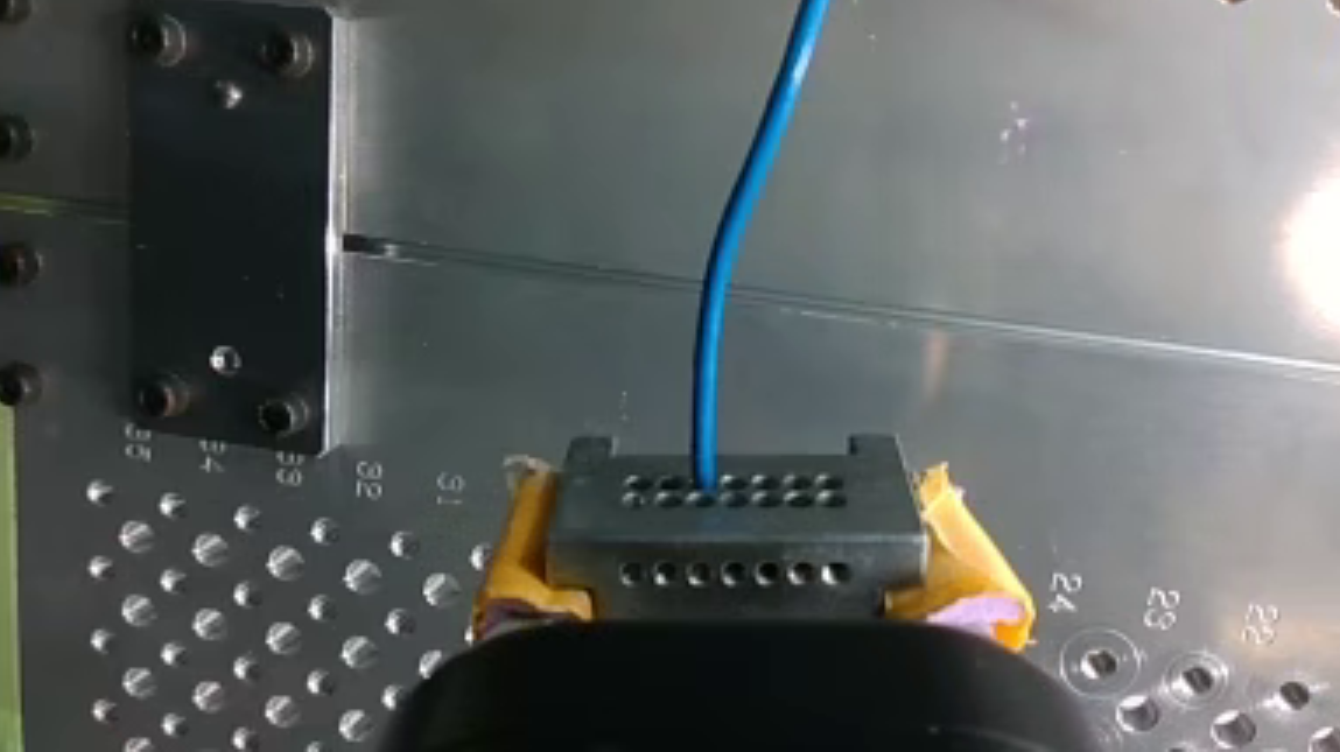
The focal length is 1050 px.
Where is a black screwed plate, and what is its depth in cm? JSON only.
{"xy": [232, 208], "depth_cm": 23.6}
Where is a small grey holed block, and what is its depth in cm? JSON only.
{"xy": [739, 526], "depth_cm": 12.0}
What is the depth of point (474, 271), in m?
0.23
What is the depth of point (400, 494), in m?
0.25
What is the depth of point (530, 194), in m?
0.23
